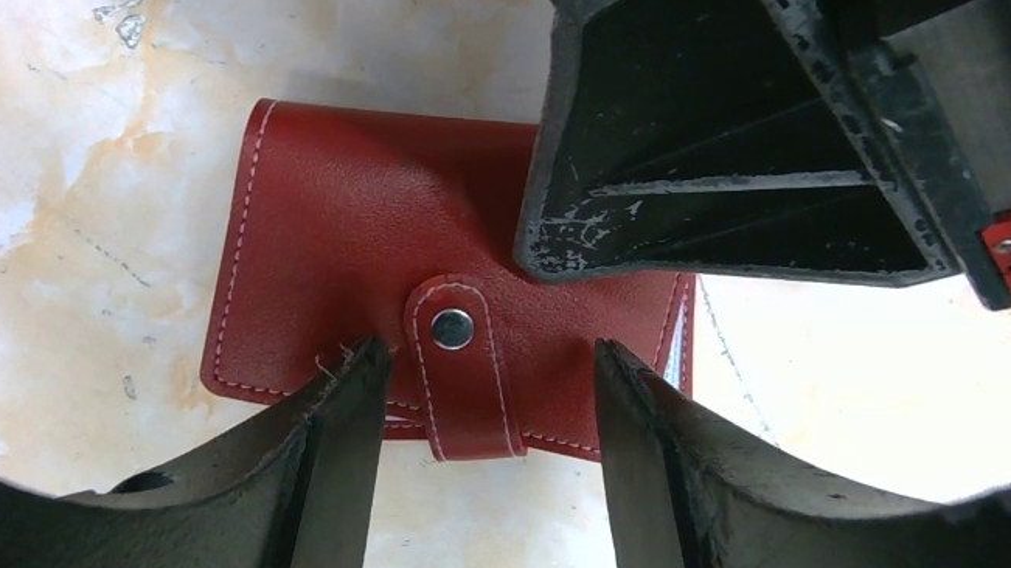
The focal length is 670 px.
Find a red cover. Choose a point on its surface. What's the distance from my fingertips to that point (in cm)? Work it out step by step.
Where the fingertips would meet: at (487, 357), depth ≈ 14.9 cm
Red cover: at (378, 193), depth ≈ 14.6 cm
Forward = object depth - fingertip depth = 14.6 - 14.9 = -0.3 cm
Right of the fingertips ≈ -2.4 cm
Down from the fingertips ≈ -3.6 cm
Total distance = √(forward² + right² + down²) = √((-0.3)² + (-2.4)² + (-3.6)²) = 4.3 cm
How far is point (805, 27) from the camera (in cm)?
6.4
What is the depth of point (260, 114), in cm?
14.4
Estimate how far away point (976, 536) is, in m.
0.038
